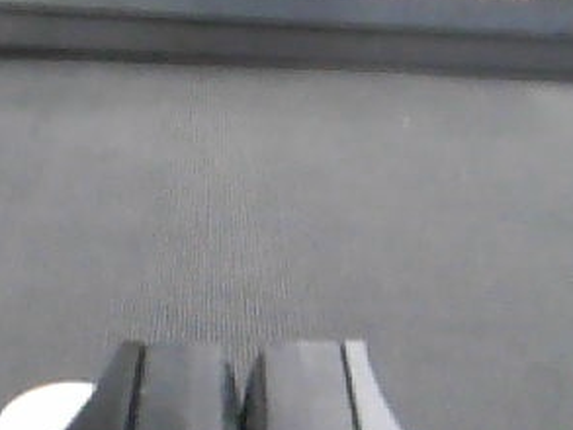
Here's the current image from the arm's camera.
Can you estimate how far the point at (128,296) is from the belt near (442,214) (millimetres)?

Taking depth into account, the belt near (442,214) and the point at (128,296) are 228 mm apart.

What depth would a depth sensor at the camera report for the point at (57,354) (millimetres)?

The z-distance from the camera to the point at (57,354) is 436 mm.

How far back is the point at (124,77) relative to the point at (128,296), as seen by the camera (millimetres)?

Depth-wise, the point at (124,77) exceeds the point at (128,296) by 386 mm.

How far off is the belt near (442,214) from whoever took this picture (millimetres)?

The camera is separated from the belt near (442,214) by 627 mm.

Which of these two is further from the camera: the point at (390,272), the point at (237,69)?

Between the point at (390,272) and the point at (237,69), the one lying at greater depth is the point at (237,69).

